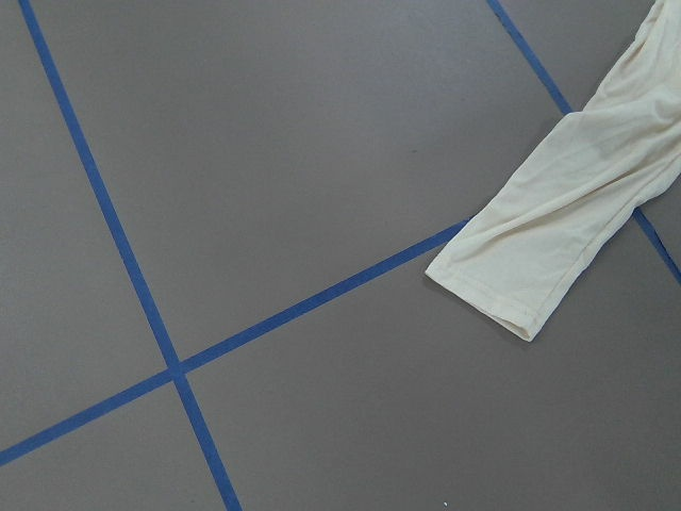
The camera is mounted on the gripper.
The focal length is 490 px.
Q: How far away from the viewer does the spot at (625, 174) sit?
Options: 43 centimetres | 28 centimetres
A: 43 centimetres
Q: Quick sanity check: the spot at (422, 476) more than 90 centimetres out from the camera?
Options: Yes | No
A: No
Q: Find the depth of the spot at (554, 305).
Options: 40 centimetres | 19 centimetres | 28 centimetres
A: 40 centimetres
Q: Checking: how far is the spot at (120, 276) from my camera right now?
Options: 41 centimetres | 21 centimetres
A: 41 centimetres
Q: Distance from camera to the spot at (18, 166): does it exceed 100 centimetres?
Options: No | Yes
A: No
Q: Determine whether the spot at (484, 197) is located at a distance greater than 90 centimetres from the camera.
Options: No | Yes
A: No
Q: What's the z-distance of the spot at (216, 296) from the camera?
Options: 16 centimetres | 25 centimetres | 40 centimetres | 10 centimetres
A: 40 centimetres
